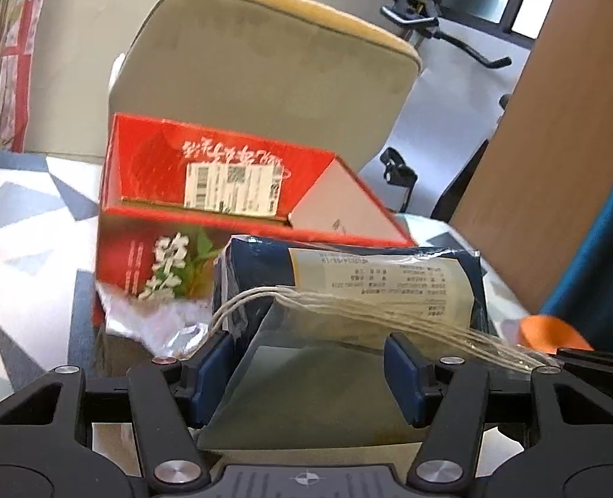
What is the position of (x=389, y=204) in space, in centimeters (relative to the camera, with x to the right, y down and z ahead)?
(25.9, -13.8, 136.1)

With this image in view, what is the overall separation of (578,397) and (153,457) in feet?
0.279

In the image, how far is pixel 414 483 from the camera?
5.9 centimetres

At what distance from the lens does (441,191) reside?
4.569 ft

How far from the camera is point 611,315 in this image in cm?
58.6

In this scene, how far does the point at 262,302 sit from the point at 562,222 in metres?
0.727

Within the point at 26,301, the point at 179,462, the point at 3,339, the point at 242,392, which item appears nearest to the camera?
the point at 179,462

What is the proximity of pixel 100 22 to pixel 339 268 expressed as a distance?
5.463 ft

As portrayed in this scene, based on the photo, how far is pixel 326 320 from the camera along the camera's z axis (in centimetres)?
14.7

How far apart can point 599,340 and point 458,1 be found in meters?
1.856

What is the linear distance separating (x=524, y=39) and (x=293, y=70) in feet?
4.784

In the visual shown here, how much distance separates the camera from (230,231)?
1.068ft

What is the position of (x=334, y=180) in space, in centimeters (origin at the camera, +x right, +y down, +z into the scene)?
(3.7, -8.9, 57.4)

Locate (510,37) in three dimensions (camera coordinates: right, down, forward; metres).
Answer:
(0.843, -0.869, 1.543)

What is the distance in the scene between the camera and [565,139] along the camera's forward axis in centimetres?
69.5

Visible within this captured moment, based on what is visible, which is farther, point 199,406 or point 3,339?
point 3,339

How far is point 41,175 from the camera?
521mm

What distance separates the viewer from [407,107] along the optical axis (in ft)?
4.930

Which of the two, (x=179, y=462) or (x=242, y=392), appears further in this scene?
(x=242, y=392)

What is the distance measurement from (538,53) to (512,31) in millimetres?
1035

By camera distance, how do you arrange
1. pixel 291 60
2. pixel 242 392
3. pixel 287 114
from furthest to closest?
pixel 287 114 → pixel 291 60 → pixel 242 392

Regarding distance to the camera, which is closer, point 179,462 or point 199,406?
point 179,462

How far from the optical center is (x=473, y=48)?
155.3 cm
